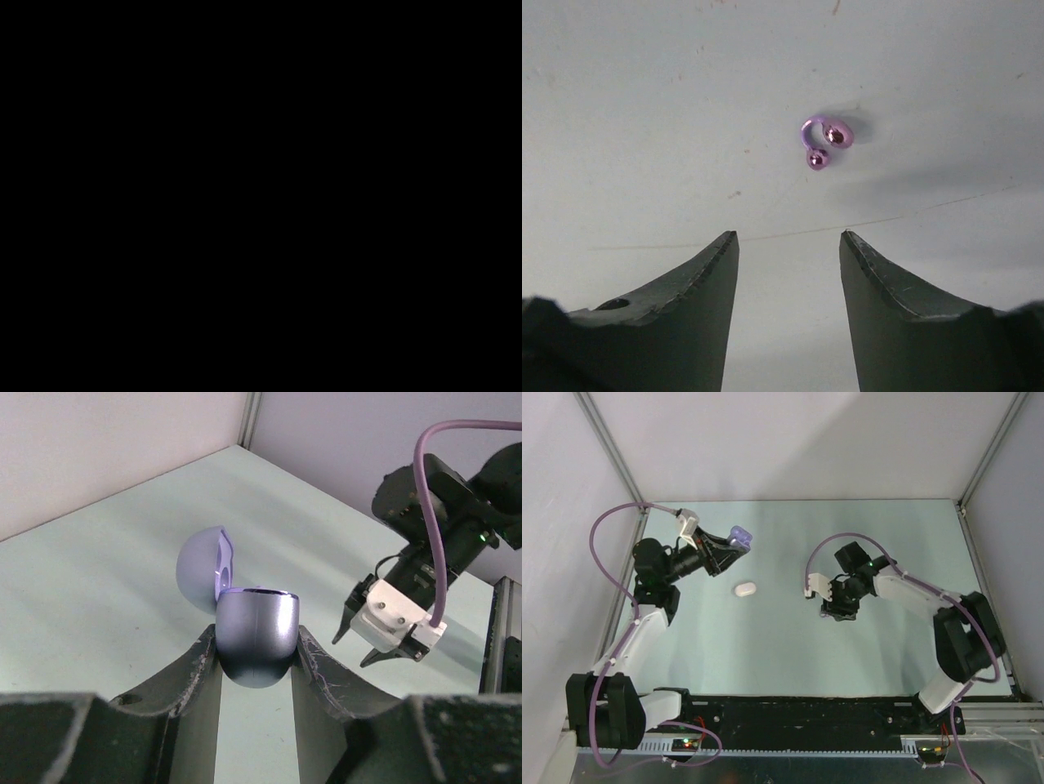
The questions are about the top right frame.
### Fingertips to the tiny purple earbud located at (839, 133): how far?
Approximately 71 mm

